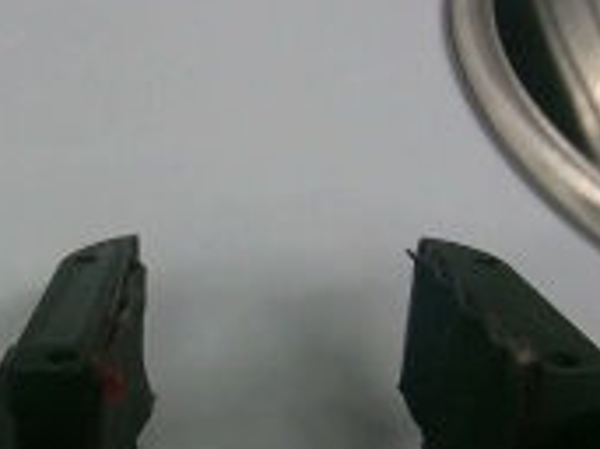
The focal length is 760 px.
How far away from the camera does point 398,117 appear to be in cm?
15.3

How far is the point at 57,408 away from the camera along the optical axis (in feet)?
0.213

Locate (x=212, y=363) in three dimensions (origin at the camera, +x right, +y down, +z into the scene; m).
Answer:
(-0.014, 0.022, 0.116)

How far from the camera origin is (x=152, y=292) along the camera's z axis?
12.2 cm

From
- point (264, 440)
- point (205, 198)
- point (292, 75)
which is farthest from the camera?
point (292, 75)

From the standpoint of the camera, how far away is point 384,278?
0.131 m

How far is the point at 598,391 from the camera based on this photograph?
0.067 m

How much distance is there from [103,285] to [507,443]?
0.044 meters

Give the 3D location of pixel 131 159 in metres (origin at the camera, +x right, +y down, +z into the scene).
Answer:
(-0.031, -0.012, 0.138)

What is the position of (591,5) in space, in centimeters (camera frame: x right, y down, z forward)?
(6.1, -4.6, 17.5)

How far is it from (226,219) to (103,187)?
23mm

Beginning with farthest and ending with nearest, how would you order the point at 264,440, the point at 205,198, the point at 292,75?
the point at 292,75, the point at 205,198, the point at 264,440

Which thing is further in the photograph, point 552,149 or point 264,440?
point 552,149

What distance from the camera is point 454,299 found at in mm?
81

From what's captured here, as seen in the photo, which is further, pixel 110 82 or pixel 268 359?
pixel 110 82

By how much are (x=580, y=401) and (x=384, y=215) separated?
0.074 m

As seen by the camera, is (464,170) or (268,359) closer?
(268,359)

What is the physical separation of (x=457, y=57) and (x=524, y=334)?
0.102m

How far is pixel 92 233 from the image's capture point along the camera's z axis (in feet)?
0.419

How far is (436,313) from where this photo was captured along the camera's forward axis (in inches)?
3.38

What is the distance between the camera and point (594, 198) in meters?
0.143

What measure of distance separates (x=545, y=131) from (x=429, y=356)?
0.076m

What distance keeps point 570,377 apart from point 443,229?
0.241 ft
